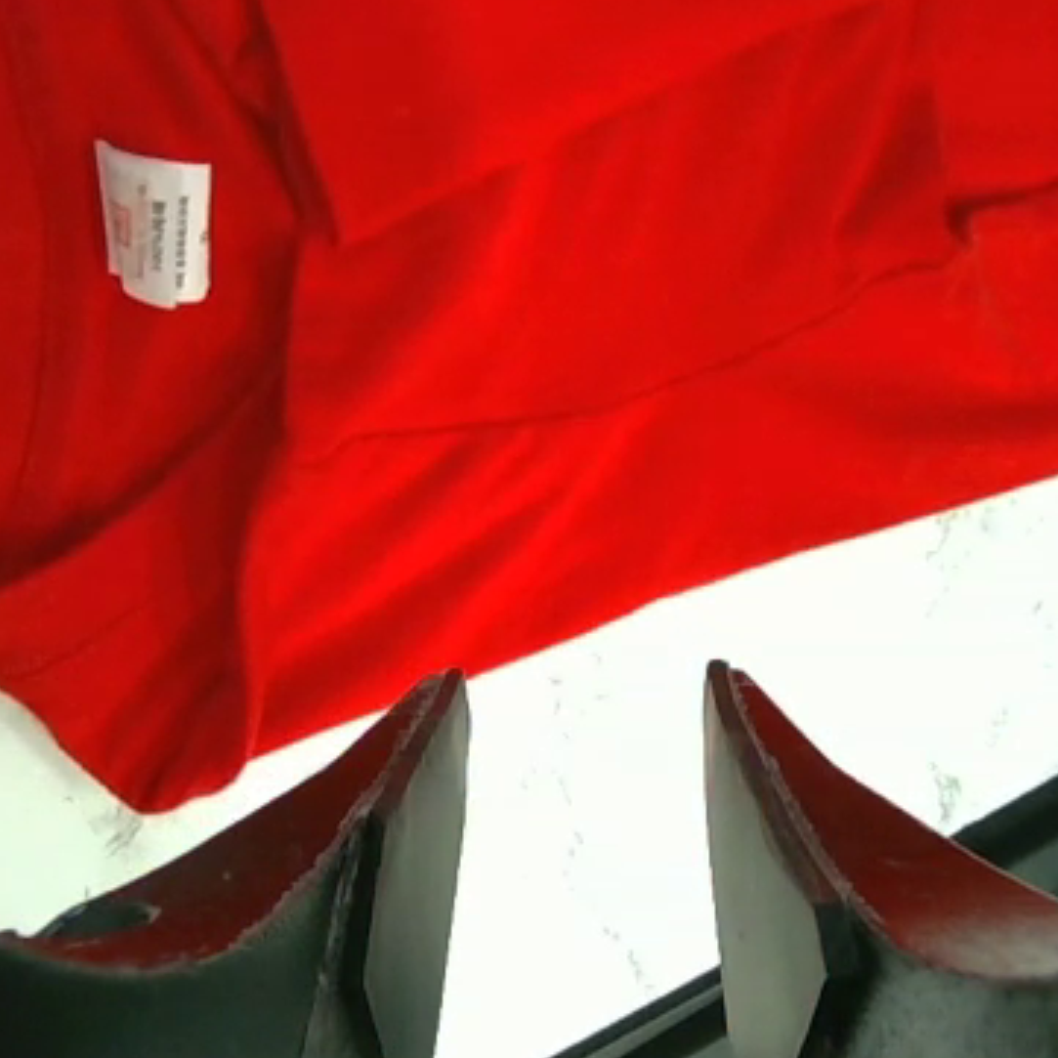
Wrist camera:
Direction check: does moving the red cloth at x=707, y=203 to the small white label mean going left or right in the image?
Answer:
left
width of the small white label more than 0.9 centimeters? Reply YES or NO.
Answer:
YES
